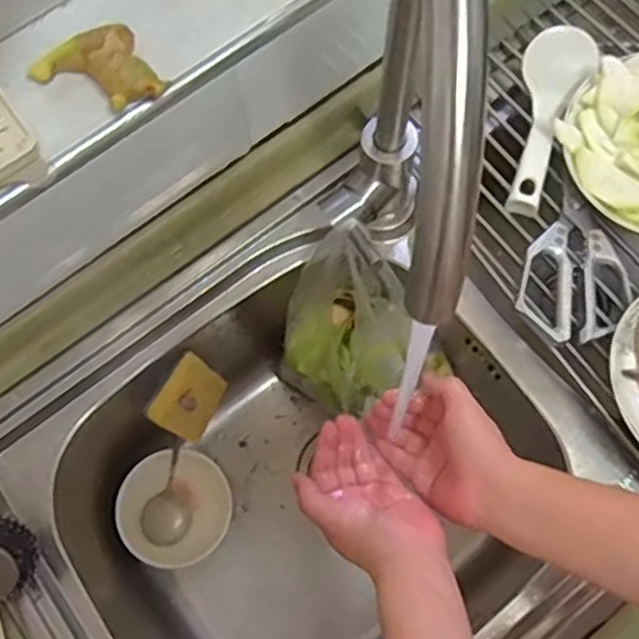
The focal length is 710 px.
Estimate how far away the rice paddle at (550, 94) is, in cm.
64.0
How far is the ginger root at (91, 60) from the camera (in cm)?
48.5
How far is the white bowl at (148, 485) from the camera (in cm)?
74.2
